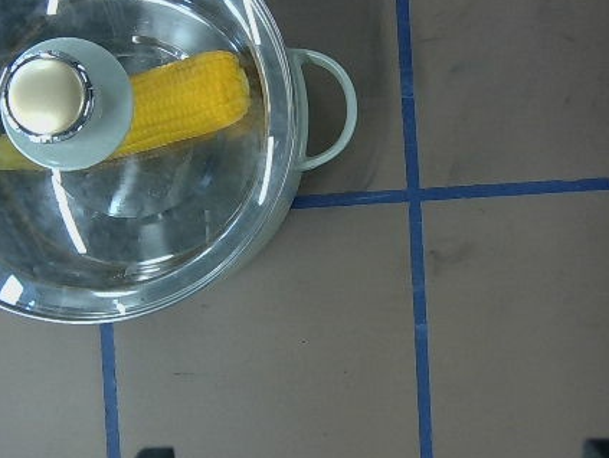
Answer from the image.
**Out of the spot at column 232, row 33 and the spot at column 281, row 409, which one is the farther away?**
The spot at column 281, row 409

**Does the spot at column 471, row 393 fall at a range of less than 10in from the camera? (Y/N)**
N

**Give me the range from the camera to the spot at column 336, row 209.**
20.3in

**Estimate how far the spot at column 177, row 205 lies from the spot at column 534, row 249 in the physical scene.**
10.8in

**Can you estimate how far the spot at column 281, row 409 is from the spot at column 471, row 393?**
5.9in

